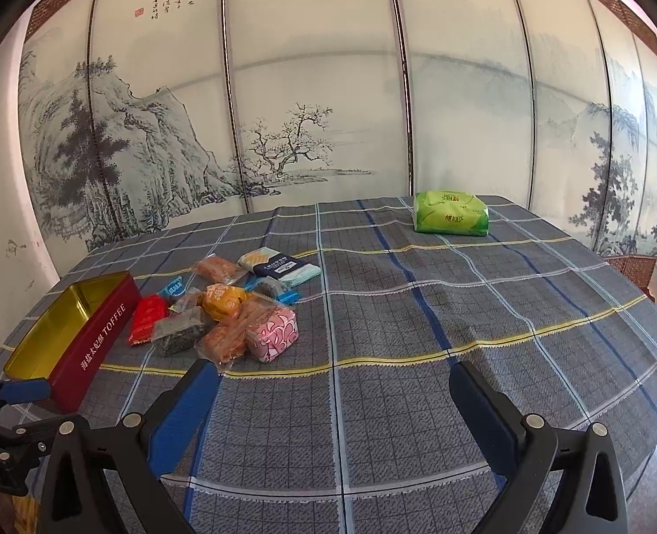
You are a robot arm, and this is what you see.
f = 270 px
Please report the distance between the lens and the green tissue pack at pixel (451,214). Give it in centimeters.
43.1 cm.
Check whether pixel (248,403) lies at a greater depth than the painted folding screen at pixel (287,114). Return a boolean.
False
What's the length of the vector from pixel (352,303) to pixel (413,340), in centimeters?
8.6 cm.
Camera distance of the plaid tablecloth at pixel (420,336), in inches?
9.7 in.
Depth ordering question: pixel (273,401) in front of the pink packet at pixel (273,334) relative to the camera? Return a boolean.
True
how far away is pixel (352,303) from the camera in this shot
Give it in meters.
0.304 m.
